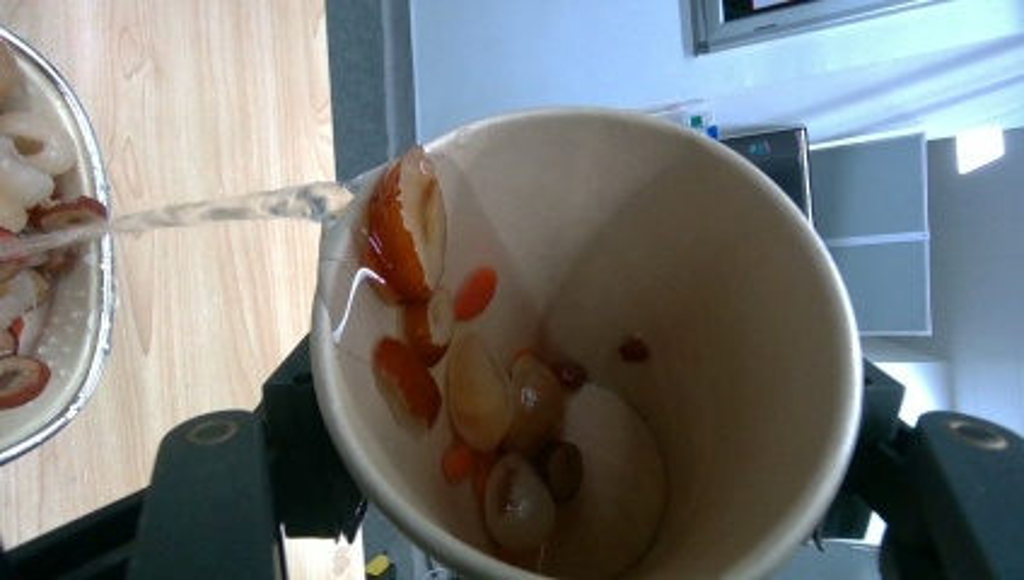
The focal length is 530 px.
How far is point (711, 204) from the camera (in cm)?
9.0
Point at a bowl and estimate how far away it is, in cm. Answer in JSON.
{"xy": [653, 250], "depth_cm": 10.5}
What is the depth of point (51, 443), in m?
0.274
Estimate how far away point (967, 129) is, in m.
1.665
